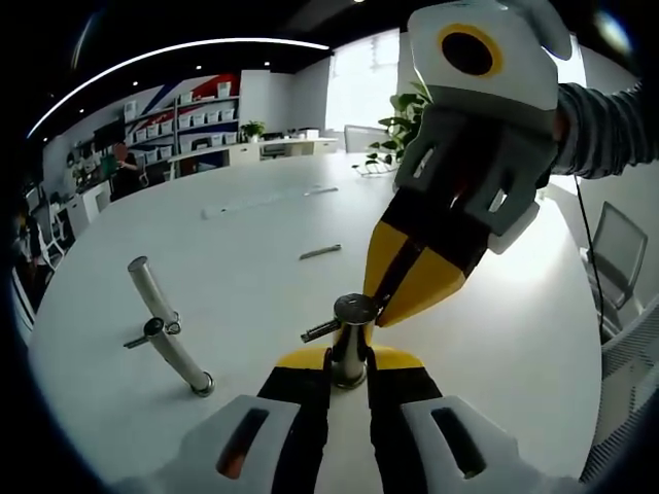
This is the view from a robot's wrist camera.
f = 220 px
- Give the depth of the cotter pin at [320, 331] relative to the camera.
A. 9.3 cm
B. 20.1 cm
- A
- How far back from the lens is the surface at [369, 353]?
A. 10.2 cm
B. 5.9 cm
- A
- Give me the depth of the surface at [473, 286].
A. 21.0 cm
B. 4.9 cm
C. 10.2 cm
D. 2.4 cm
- A
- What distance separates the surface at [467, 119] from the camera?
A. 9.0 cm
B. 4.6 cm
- A
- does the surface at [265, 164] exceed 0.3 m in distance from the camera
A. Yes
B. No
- A
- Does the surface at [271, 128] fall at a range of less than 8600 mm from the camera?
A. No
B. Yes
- B
